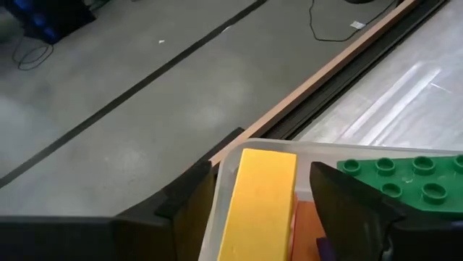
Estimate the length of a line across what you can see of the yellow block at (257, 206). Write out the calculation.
Actual span: about 2.9 cm
Endpoints: (230, 204), (292, 210)
Apparent span = sqrt((292 - 230)^2 + (210 - 204)^2) = 62 px
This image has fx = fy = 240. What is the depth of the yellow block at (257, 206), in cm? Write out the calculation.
Depth = focal length * actual span / apparent span = 240 * 2.9 / 62 = 11.2 cm
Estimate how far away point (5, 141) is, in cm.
155.0
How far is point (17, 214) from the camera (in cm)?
123.9
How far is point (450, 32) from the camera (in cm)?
23.6
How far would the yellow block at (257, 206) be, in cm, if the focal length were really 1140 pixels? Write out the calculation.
Depth = focal length * actual span / apparent span = 1140 * 2.9 / 62 = 53.3 cm
